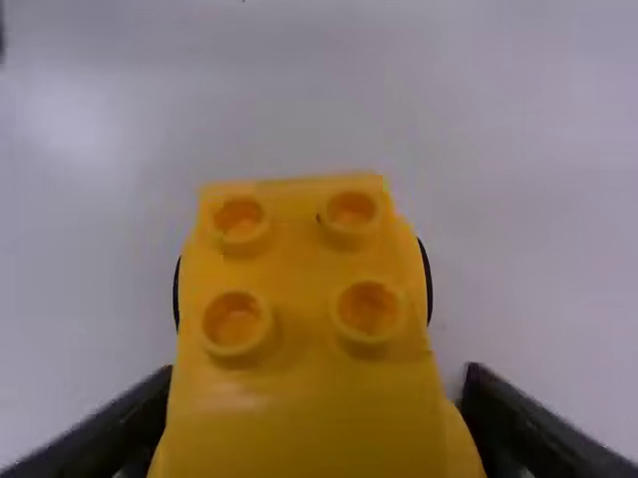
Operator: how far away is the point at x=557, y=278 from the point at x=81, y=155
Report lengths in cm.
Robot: 18.2 centimeters
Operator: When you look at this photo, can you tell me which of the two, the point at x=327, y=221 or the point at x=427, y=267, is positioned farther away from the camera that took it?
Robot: the point at x=427, y=267
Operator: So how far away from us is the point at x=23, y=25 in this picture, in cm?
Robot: 23.3 centimeters
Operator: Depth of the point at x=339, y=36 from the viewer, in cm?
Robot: 21.7 centimeters
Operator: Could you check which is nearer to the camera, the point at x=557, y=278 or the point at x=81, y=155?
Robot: the point at x=557, y=278
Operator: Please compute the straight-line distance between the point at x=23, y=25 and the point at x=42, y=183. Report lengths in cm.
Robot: 15.4 centimeters
